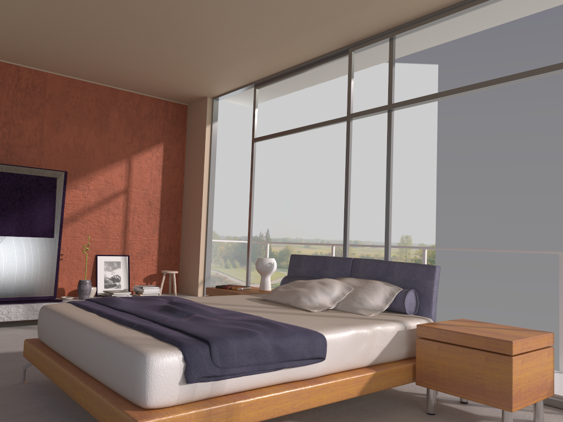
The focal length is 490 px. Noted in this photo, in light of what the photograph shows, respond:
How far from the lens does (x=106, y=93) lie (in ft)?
22.1

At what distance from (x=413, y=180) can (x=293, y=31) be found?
66.7 feet

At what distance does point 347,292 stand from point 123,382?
6.50 feet

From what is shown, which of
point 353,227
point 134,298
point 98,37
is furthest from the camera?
point 353,227

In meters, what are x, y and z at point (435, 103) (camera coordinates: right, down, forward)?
(7.71, -5.37, 24.38)

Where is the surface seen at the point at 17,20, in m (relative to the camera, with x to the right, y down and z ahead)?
(-2.59, -1.88, 4.80)

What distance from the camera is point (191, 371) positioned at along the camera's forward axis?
220 cm

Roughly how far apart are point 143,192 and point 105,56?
2.05 m

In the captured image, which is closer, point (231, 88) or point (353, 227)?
point (231, 88)

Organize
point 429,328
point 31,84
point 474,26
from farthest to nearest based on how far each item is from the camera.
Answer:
point 31,84, point 474,26, point 429,328

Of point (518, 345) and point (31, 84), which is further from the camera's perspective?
point (31, 84)

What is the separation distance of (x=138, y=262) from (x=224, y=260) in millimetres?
16923

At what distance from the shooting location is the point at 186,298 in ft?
13.6

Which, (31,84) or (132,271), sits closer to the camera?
(31,84)

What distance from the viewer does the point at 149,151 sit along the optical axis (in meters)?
7.12

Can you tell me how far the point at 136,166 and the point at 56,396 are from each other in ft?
14.0

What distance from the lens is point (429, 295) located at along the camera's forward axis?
3.65 metres

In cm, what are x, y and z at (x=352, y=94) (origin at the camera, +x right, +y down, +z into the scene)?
(74, -121, 506)

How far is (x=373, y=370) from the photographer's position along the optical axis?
9.75 ft

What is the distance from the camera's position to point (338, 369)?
112 inches

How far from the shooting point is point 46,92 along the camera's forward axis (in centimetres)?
624

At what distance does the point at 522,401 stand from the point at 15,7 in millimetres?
5175

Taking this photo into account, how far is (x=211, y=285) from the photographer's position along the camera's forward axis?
2369 cm
